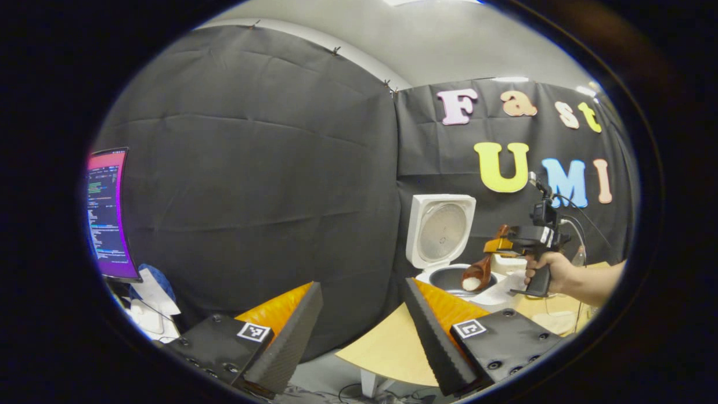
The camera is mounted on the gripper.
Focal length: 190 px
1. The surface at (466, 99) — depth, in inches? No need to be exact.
Estimated at 38 in.
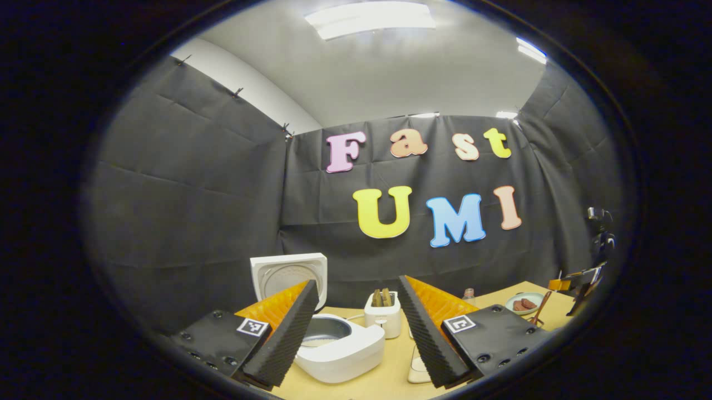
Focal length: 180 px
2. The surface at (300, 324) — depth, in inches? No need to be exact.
Estimated at 3 in.
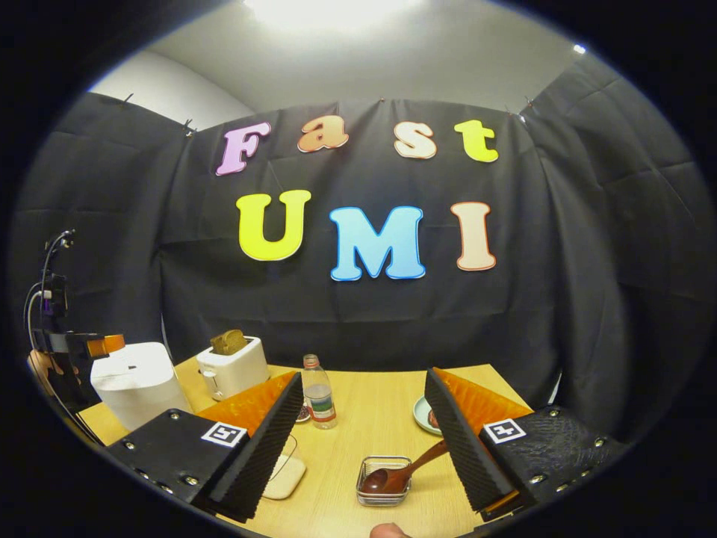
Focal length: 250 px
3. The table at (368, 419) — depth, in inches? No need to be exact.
Estimated at 19 in.
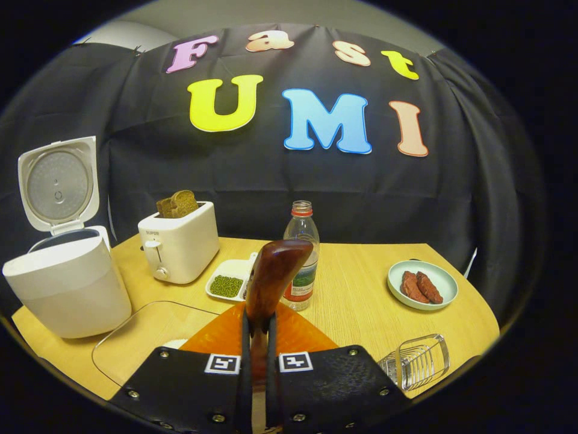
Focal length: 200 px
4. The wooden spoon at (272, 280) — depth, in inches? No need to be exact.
Estimated at 4 in.
